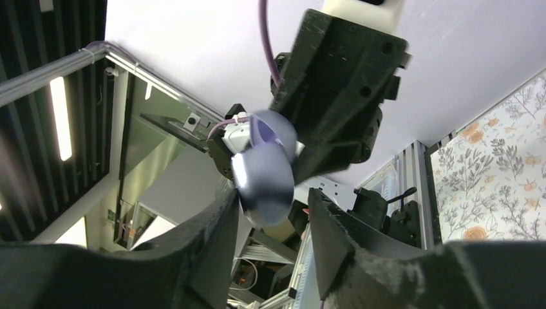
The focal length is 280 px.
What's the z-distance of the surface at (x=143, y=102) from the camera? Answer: 3328 mm
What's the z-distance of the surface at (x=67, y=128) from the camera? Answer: 2761 mm
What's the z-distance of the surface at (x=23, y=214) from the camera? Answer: 2991 mm
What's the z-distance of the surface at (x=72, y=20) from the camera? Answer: 2147 mm
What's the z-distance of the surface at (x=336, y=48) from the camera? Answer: 207 mm
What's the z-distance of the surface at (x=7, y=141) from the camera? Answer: 2311 mm
